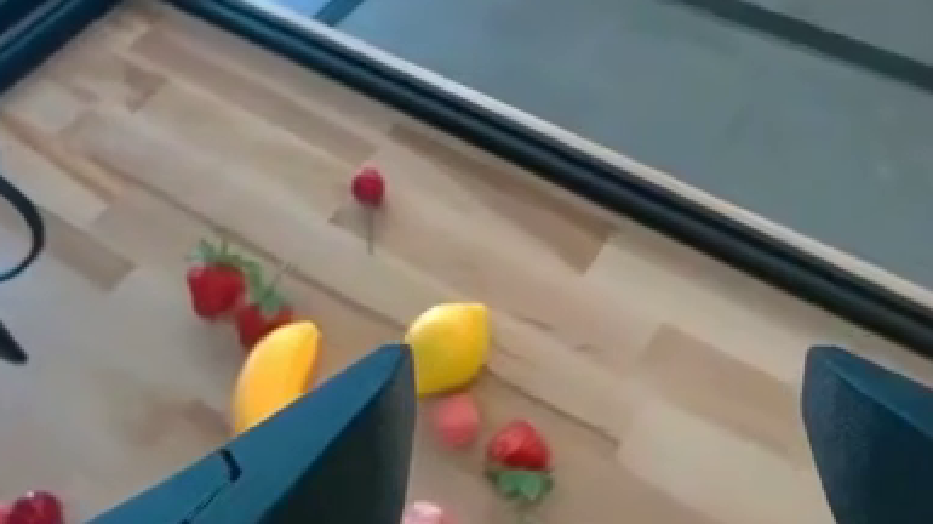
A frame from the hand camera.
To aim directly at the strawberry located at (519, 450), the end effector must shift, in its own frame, down.
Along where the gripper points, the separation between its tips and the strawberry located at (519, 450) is 9.3 in.
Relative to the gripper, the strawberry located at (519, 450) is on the left.
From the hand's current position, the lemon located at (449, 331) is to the left.
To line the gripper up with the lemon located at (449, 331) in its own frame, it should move 2.7 in left and 5.3 in down.
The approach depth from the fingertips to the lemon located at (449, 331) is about 11.0 in.
